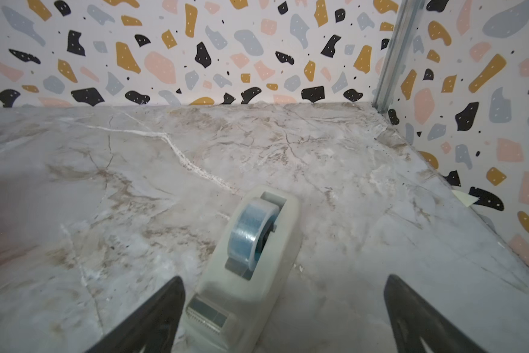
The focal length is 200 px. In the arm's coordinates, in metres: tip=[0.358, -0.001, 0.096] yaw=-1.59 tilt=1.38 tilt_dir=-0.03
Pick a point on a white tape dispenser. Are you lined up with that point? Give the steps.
White tape dispenser: at (260, 254)
Spot straight below the gripper: (282, 342)
Gap right in the image ≈ -0.018 m
Gap up in the image ≈ 0.039 m
Image right, in the arm's axes = (cos(yaw), sin(yaw)) = (cos(-1.59), sin(-1.59)) = (-0.019, -1.000)
Image up, in the arm's axes = (-sin(yaw), cos(yaw)) = (1.000, -0.019)
Move = gap right × image right + gap up × image up = -0.018 × (-0.019, -1.000) + 0.039 × (1.000, -0.019) = (0.039, 0.017) m
Target = tip + move = (0.358, -0.001) + (0.039, 0.017) = (0.397, 0.016) m
Distance to move = √(0.039² + 0.017²) = 0.043 m
Lined up (within 0.02 m)? 0.043 ≥ 0.02, so no
